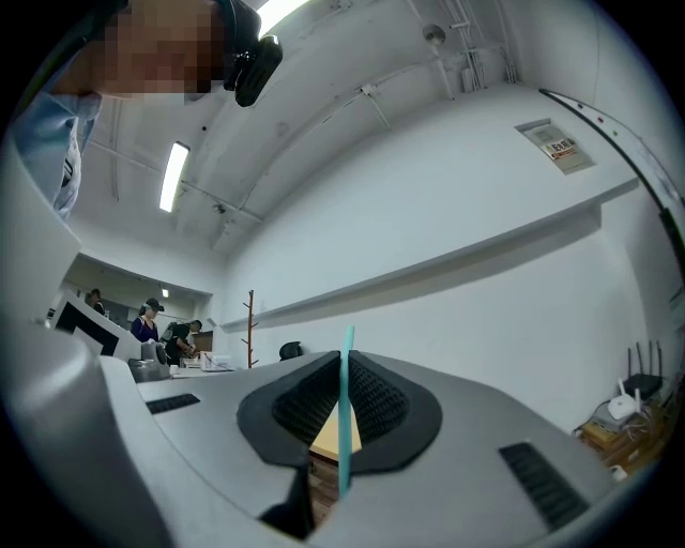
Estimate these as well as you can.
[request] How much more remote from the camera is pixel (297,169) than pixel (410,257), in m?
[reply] About 1.00 meters.
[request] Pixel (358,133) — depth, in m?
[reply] About 1.56 meters.
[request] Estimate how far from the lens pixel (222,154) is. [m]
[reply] About 1.64 meters.
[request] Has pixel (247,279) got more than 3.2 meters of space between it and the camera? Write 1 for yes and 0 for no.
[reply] 0
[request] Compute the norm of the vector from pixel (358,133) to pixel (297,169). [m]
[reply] About 0.91 meters.
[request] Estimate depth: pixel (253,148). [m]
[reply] About 1.69 meters.
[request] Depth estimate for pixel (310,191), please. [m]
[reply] About 1.89 meters.
